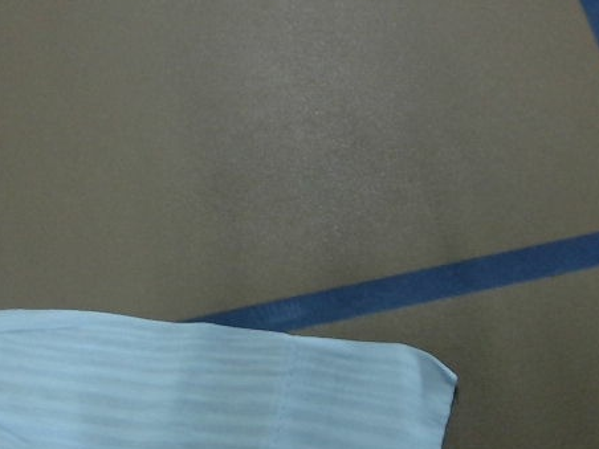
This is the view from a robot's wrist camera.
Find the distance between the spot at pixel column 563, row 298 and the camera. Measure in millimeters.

172 mm

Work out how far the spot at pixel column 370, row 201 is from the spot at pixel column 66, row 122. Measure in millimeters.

112 mm

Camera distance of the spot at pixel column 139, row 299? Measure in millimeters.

191 mm

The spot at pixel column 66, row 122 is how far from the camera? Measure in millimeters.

221 mm

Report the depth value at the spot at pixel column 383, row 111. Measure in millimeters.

204 mm

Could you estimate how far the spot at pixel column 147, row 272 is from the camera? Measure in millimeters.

194 mm

